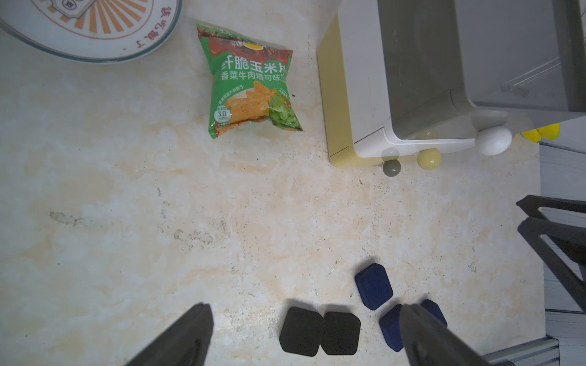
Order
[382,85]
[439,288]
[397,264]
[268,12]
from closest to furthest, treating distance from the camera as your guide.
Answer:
[382,85] < [268,12] < [397,264] < [439,288]

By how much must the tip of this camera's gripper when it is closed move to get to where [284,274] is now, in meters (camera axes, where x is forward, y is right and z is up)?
(0.219, -0.023, -0.065)

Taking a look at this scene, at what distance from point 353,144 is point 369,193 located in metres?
0.129

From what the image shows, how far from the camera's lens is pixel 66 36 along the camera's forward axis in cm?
23.3

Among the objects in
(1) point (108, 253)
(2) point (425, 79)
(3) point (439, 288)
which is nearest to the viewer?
(2) point (425, 79)

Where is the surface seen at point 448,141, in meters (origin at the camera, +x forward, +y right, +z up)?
(0.236, 0.172, 0.057)

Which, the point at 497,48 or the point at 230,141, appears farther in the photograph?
the point at 230,141

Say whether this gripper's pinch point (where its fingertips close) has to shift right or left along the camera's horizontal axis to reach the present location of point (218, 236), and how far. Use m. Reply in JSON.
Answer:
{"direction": "left", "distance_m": 0.113}

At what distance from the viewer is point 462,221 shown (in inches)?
17.82

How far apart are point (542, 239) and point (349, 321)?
0.818 feet

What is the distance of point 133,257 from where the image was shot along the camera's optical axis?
25.0 cm

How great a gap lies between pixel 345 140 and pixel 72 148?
0.332m

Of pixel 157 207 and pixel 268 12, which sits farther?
pixel 268 12

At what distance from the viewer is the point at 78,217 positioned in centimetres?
23.4

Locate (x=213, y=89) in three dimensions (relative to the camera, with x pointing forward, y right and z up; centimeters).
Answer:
(25.8, -10.9, 12.3)

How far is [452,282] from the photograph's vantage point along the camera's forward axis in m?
0.433

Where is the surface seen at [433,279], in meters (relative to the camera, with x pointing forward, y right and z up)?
(0.415, 0.270, -0.161)

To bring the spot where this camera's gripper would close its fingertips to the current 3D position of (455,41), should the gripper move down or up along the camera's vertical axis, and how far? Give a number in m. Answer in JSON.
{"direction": "up", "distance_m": 0.154}

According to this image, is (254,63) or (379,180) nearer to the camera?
(254,63)

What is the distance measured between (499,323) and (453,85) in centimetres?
60.2

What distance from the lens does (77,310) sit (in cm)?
22.9

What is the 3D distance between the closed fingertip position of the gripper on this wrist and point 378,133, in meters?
0.194

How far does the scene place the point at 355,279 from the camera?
0.351m

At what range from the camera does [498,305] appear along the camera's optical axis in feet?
1.576

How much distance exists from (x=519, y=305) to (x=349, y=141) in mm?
627

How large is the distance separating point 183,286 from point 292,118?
0.253m

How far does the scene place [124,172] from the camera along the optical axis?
0.251 m
